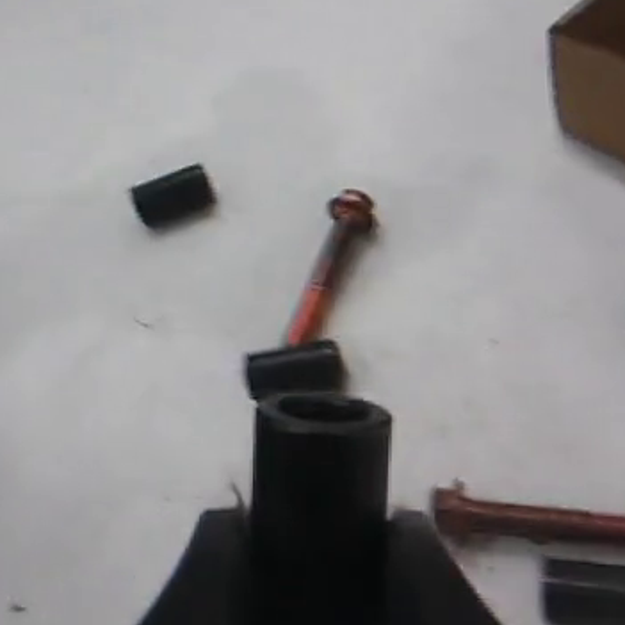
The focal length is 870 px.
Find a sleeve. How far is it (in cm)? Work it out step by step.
Location: (321, 487)
Edges: (252, 537), (385, 543)
Size in the image = √((385 − 252)² + (543 − 537)²) = 133 px
Actual size ≈ 1.6 cm
Distance from the camera = focal length × actual size ÷ size in the image = 870 × 1.6 ÷ 133 = 10.5 cm
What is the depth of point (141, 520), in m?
0.296
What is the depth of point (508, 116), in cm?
36.0
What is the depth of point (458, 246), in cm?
32.8
